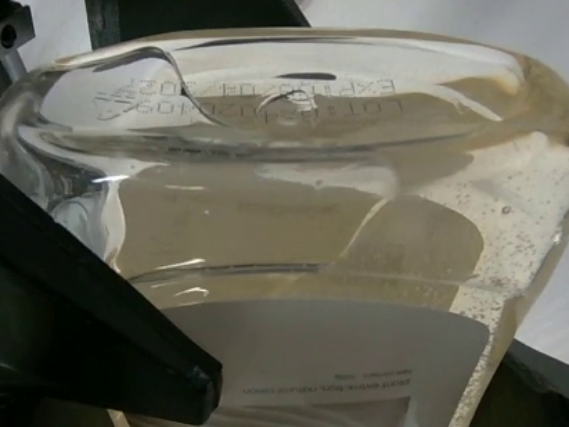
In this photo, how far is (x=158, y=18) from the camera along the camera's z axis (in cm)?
14.4

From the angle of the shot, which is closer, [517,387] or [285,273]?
[285,273]

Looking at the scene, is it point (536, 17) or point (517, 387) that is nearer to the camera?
point (517, 387)

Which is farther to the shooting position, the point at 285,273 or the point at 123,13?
the point at 123,13

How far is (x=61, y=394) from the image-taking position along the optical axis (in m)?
0.076

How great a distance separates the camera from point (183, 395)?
7.4 centimetres

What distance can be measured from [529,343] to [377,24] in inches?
7.30

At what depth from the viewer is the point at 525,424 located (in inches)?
3.53

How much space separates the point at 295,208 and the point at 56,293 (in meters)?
0.032

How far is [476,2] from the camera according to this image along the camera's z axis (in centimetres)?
26.9

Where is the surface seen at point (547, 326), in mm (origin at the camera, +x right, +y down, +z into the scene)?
(120, 52, 241)

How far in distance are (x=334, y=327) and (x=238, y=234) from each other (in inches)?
0.71

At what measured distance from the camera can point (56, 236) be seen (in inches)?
2.70

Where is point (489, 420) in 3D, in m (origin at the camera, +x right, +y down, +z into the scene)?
(0.042, 0.042, 0.107)

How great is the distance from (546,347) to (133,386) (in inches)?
8.69

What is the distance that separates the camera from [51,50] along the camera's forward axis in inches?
20.68

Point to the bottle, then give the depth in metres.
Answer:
(306, 228), 0.070 metres

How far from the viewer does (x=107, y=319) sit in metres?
0.070
